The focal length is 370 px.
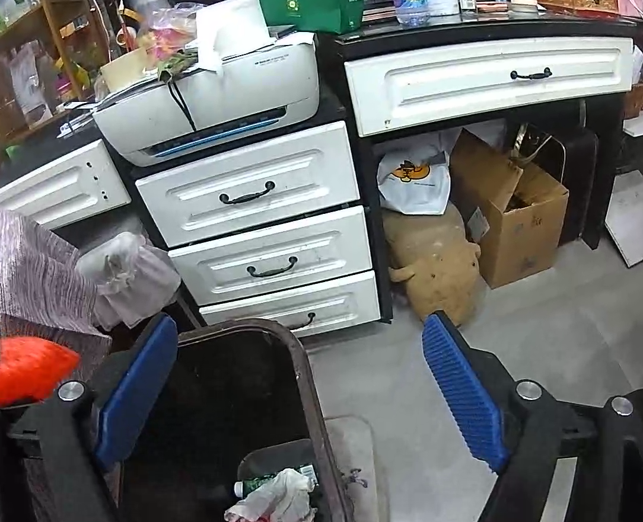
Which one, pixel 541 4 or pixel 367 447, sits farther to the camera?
pixel 541 4

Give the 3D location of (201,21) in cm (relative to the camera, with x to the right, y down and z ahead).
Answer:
(-18.8, -37.8, 46.7)

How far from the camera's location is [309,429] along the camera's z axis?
0.949 feet

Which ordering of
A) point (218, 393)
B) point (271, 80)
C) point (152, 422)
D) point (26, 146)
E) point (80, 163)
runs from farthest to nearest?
1. point (26, 146)
2. point (80, 163)
3. point (271, 80)
4. point (218, 393)
5. point (152, 422)

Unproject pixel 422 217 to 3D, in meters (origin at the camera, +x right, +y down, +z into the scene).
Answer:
(0.265, -0.111, 0.928)

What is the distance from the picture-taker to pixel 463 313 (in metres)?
0.884

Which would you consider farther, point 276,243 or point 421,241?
point 421,241

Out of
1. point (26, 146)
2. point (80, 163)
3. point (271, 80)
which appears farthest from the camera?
point (26, 146)

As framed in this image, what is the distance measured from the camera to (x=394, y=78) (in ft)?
1.918

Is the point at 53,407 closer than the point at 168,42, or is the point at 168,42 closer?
the point at 53,407

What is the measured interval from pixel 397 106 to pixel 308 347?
0.674 meters

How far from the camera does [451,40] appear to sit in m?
0.544

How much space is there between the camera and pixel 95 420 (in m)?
0.063

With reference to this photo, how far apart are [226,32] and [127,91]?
20.4 cm

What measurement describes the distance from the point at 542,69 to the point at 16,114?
1.357 m

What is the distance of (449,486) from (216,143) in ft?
2.764

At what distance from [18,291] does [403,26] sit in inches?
28.06

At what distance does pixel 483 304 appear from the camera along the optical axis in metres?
0.973

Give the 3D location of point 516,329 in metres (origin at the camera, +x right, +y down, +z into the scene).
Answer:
(0.528, 0.196, 0.882)

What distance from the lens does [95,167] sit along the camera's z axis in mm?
604

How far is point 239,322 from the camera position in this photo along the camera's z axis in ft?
1.313

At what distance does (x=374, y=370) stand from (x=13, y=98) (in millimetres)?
1256

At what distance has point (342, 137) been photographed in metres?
0.641
